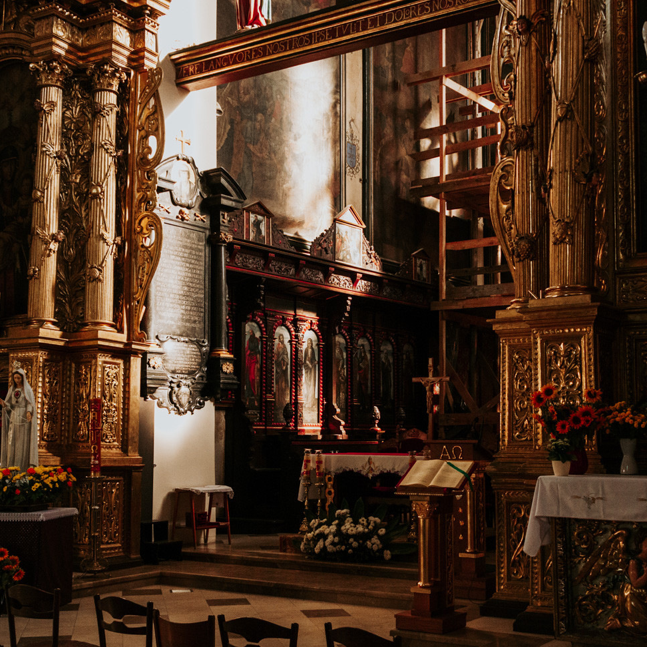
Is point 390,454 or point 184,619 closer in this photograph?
point 184,619

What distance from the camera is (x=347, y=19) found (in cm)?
1033

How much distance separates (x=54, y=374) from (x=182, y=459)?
6.38ft

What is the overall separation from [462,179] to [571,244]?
9.37m

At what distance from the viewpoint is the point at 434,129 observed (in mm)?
17869

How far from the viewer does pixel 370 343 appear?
16558mm

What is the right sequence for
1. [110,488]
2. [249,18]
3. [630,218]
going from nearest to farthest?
[630,218] < [110,488] < [249,18]

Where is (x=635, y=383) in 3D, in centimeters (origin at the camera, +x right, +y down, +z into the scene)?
(235, 45, 764)

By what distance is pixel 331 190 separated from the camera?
16603mm

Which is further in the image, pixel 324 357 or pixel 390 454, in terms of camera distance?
pixel 324 357

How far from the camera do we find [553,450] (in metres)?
6.71

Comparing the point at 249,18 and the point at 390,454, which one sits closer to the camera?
the point at 390,454

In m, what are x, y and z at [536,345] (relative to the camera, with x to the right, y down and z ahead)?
(1.63, 0.17, 7.76)

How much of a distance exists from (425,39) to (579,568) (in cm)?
1497

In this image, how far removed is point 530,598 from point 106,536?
485cm

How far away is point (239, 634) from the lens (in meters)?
3.82

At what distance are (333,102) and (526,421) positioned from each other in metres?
10.1

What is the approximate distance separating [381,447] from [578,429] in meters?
7.17

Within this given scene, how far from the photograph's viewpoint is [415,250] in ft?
60.9

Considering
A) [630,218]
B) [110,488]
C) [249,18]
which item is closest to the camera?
[630,218]

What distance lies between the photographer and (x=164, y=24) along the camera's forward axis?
1197 cm

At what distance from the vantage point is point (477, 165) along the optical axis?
19.5 m

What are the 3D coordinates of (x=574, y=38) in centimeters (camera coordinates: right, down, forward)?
(194, -219, 788)
